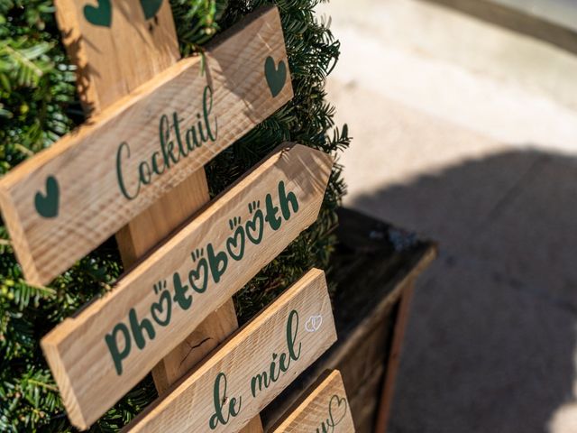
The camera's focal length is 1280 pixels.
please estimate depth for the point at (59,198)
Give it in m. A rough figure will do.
around 1.2 m
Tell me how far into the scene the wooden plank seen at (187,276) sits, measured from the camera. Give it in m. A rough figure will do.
around 1.4 m
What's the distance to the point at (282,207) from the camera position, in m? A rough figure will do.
around 1.5 m
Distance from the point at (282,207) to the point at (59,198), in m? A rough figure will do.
around 0.3 m
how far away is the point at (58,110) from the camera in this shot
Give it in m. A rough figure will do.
around 1.3 m
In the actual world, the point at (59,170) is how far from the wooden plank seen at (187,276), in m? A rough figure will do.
around 0.2 m
